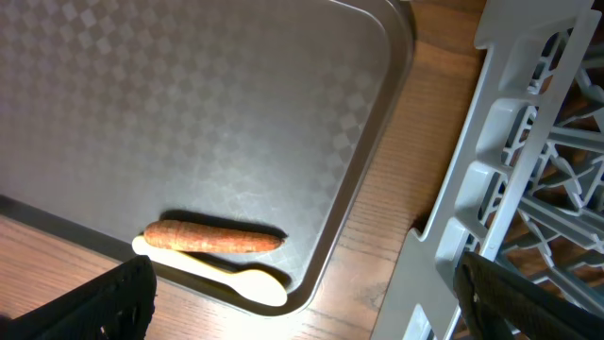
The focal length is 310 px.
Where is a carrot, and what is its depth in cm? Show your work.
Position in the image: (185, 236)
Edge pixels: (145, 231), (275, 248)
Size in pixels = sqrt((275 - 145)^2 + (248 - 231)^2) = 131 px
True size: about 11.8 cm
Depth = focal length * true size / size in pixels = 310 * 11.8 / 131 = 27.9 cm
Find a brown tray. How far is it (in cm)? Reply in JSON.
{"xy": [193, 110], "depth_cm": 26.9}
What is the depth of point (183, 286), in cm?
30.0
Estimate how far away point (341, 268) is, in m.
0.29
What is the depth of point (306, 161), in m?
0.27
